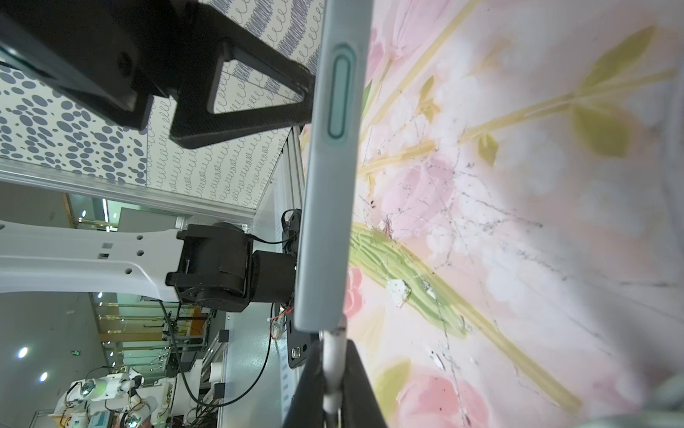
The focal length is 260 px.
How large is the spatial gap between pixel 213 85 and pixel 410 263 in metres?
0.16

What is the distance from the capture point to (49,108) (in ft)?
1.37

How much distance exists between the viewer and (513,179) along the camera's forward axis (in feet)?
0.47

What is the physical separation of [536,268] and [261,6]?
1.500 ft

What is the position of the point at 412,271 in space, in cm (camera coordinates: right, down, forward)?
(5.1, 3.9, 19.2)

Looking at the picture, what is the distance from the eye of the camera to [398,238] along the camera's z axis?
0.21 m

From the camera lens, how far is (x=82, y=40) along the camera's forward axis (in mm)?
66

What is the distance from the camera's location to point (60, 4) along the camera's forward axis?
0.06 metres

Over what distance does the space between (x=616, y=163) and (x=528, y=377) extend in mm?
95

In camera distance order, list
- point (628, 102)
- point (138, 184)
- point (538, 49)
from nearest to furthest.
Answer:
1. point (628, 102)
2. point (538, 49)
3. point (138, 184)

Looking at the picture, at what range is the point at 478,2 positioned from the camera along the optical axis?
0.18m

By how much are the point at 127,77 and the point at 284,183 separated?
430mm

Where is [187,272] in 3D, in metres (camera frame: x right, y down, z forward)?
(-0.169, 0.059, 0.274)

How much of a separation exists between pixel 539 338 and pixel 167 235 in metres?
0.32

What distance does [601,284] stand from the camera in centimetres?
11.0

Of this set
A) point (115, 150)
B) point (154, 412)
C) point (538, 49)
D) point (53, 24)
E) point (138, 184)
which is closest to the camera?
point (53, 24)

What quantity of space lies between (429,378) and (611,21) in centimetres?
19.5

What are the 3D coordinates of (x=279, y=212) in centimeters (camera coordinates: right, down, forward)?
(-12.5, -0.4, 50.5)

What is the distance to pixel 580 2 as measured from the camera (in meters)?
0.13

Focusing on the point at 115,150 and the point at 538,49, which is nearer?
the point at 538,49

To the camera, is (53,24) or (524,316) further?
(524,316)

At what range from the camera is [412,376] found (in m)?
0.18

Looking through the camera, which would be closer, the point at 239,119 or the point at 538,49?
the point at 239,119
